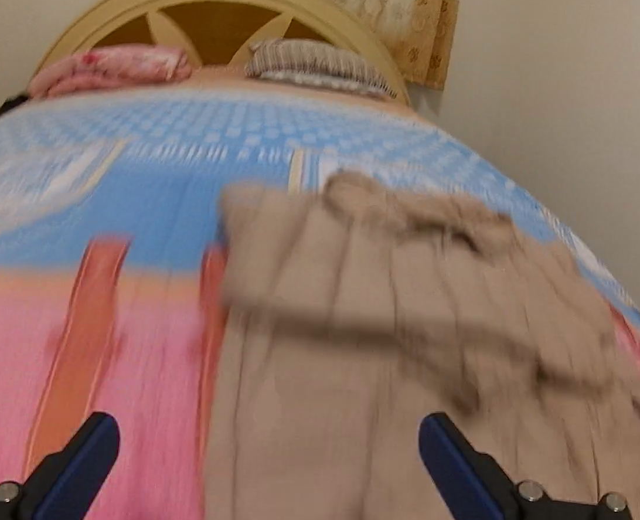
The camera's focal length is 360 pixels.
Depth estimate for the point at [467, 475], please. I need it in centimeters. Leave out the unit. Answer: 7.3
Estimate the real-world distance between the beige garment at [394, 381] and the point at [254, 104]. I need it in centimeters. Leave out the unit. Answer: 90.1
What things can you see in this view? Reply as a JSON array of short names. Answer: ["bed", "headboard", "striped pillow", "folded pink fabric", "colourful bedspread", "garment", "curtain", "wall", "gripper fingers"]
Depth to the beige garment at [394, 381], please. I need it in centimeters. Leave out the unit. Answer: 21.8
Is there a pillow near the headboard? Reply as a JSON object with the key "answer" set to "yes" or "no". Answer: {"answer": "yes"}
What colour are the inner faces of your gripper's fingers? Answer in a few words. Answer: Dark blue
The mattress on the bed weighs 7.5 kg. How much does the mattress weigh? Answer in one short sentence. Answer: The mattress weighs 7.5 kg.
